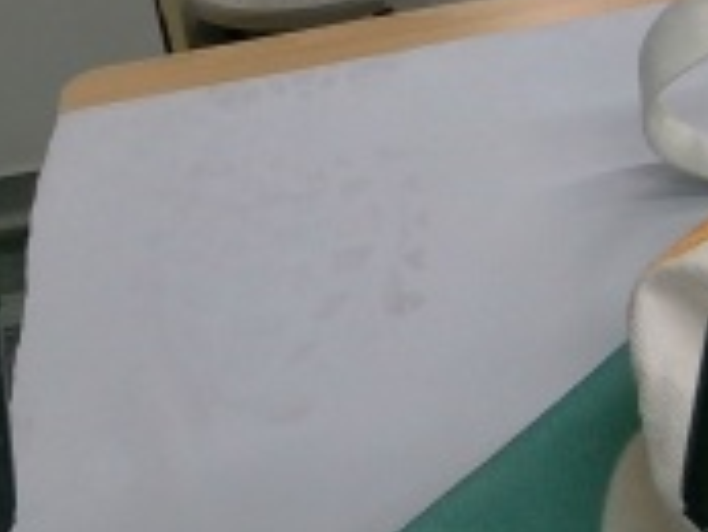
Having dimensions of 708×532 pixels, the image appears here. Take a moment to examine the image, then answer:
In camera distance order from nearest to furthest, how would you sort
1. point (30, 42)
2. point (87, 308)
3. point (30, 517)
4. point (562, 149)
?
point (30, 517) < point (87, 308) < point (562, 149) < point (30, 42)

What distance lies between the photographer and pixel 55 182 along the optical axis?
13.79 inches

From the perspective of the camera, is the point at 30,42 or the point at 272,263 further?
the point at 30,42

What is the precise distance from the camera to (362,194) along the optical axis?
326 millimetres

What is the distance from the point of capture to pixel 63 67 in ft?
4.55

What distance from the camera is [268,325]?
0.27 metres

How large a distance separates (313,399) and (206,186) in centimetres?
12.5

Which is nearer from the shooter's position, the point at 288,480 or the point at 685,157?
the point at 288,480

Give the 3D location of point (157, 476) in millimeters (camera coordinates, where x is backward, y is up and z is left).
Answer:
(-224, -55, 51)

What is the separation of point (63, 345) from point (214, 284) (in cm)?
5.2

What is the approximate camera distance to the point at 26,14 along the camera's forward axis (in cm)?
132.9

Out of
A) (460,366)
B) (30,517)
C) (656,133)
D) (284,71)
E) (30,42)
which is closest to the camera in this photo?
(30,517)

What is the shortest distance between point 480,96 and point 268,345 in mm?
168

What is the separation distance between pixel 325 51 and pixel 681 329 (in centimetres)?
33.6

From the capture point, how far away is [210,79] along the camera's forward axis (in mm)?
452

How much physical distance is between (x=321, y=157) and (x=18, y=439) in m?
0.17

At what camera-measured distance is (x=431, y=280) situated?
0.929 feet

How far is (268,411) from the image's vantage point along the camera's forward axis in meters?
0.24

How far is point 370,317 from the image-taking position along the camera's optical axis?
27.1 centimetres

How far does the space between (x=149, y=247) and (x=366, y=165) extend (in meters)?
0.09

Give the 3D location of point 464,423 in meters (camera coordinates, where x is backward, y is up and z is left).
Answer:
(-0.234, -0.041, -0.028)

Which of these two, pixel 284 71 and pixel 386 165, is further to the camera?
pixel 284 71

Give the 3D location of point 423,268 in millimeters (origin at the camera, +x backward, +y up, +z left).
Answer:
(-289, -1, -21)
